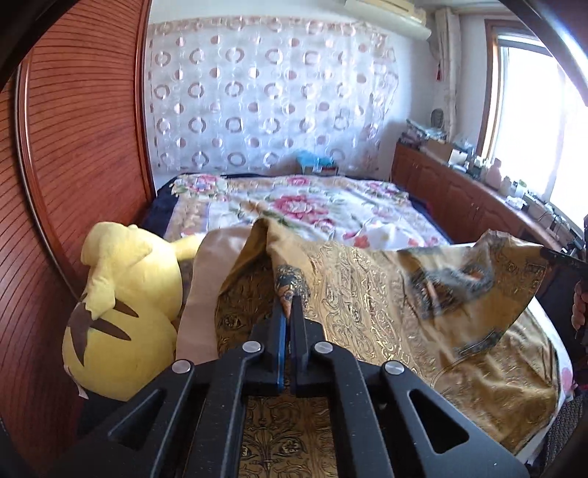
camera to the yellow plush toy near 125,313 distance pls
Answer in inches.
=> 12.3 in.
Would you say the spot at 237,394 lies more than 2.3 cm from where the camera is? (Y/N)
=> Y.
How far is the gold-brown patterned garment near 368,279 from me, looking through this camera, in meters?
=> 0.292 m.
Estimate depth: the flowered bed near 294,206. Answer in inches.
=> 41.3 in.
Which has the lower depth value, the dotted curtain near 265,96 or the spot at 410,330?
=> The spot at 410,330.
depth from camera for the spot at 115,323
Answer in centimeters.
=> 28.2 cm.
